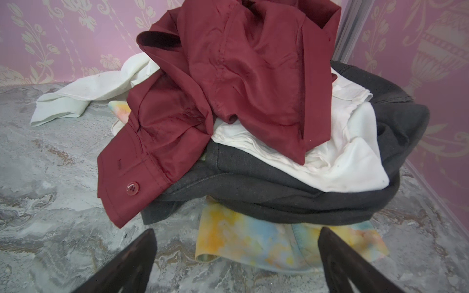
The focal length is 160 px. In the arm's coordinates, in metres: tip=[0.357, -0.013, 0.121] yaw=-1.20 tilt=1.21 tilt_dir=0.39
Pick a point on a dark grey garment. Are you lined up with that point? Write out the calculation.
Dark grey garment: pixel (256, 189)
Spot straight below the gripper: (237, 259)
Error right in the picture ≈ 0.020 m
Error up in the picture ≈ 0.051 m
Picture right, in the arm's axes = (cos(yaw), sin(yaw)) = (cos(-1.20), sin(-1.20)) = (0.362, -0.932)
Picture up, in the arm's axes = (-sin(yaw), cos(yaw)) = (0.932, 0.362)
Move = error right × picture right + error up × picture up = 0.020 × (0.362, -0.932) + 0.051 × (0.932, 0.362) = (0.055, 0.000) m
New position = tip + move = (0.357, -0.013) + (0.055, 0.000) = (0.412, -0.013) m
Distance to move = √(0.055² + 0.000²) = 0.055 m
Lined up (within 0.02 m)? 0.055 ≥ 0.02, so no
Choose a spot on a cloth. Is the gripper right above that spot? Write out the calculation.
Cloth: pixel (233, 62)
Spot straight below the gripper: (237, 259)
Error right in the picture ≈ 0.001 m
Error up in the picture ≈ 0.162 m
Picture right, in the arm's axes = (cos(yaw), sin(yaw)) = (cos(-1.20), sin(-1.20)) = (0.362, -0.932)
Picture up, in the arm's axes = (-sin(yaw), cos(yaw)) = (0.932, 0.362)
Move = error right × picture right + error up × picture up = 0.001 × (0.362, -0.932) + 0.162 × (0.932, 0.362) = (0.151, 0.058) m
New position = tip + move = (0.357, -0.013) + (0.151, 0.058) = (0.508, 0.045) m
Distance to move = √(0.151² + 0.058²) = 0.162 m
Lined up (within 0.02 m)? 0.162 ≥ 0.02, so no
